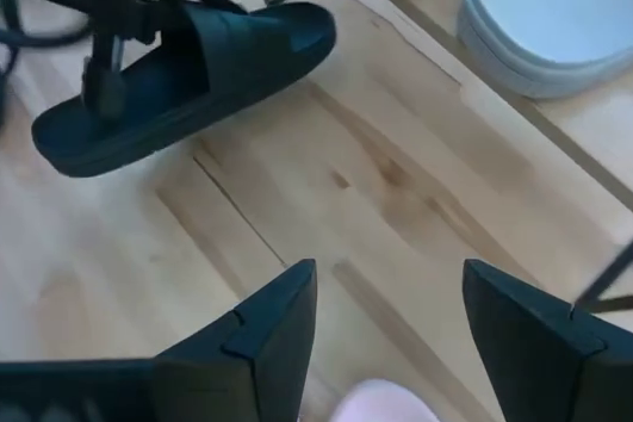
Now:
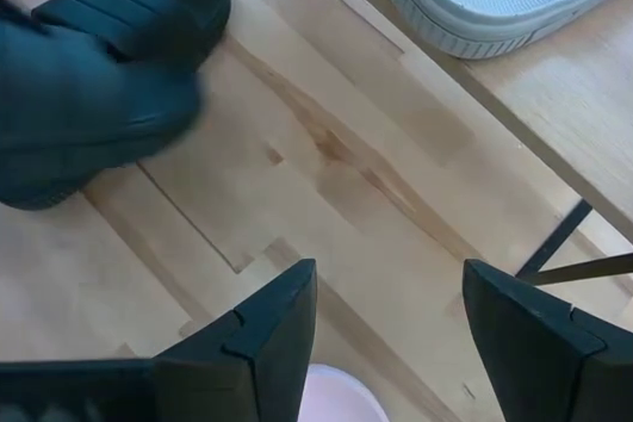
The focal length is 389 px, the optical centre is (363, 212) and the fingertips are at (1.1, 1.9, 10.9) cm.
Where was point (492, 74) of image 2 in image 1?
[558, 110]
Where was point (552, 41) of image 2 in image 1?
[617, 81]
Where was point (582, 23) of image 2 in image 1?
out of view
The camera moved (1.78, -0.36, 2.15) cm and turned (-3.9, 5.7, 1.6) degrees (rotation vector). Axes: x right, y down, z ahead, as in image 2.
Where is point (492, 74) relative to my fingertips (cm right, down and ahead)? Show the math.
Match in image 1: (558, 110)
Lens distortion: small
With the camera's turn undone = (558, 110) rotated by (3.9, -5.7, -1.6) degrees = (512, 81)
Shift in x = 512 - 492 = 20 px
Pixels from centre = 512 - 363 = 149 px
Depth = (focal length * move right - pixels from centre * move ahead) / shift = (389 * 1.78 - 149 * 2.15) / 20 = (692.42 - 320.35) / 20 = 372.07 / 20 = 18.6 cm
Right of the camera = (x - centre x) * depth / focal length = (492 - 363) * 18.6 / 389 = 6.2 cm
Down from the camera = (y - centre y) * depth / focal length = (74 - 212) * 18.6 / 389 = -6.6 cm
From the fingertips = (right, down, depth) - fingertips = (6.2, -6.6, 18.6) - (1.1, 1.9, 10.9) = (5.1, -8.5, 7.7) cm
Is that point where the fingertips would close? no
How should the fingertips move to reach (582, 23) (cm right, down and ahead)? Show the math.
Match in image 1: out of view, so can't triangulate
Depth by eye: about 19.3 cm
Right of the camera: about 11.0 cm
Down from the camera: about -9.5 cm
From the fingertips = (right, down, depth) - fingertips = (11.0, -9.5, 19.3) - (1.1, 1.9, 10.9) = (9.9, -11.4, 8.4) cm
Is that point where the fingertips would close? no
